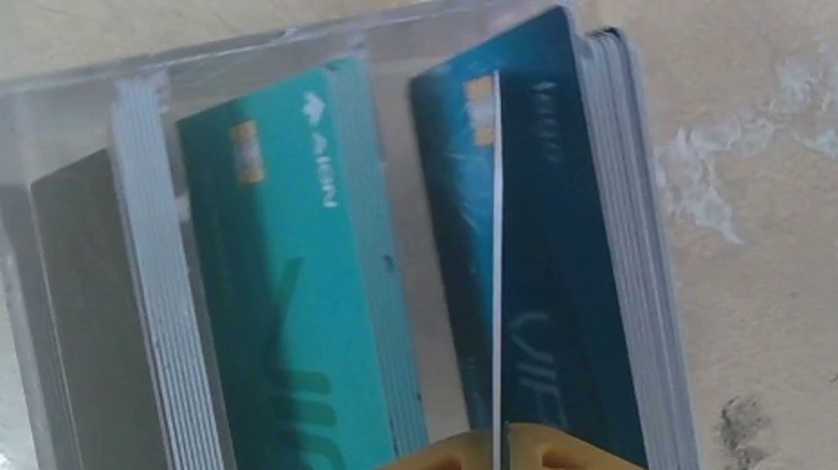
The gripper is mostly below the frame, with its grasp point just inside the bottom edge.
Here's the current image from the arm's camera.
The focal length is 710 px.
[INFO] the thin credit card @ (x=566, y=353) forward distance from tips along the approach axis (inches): 0.5
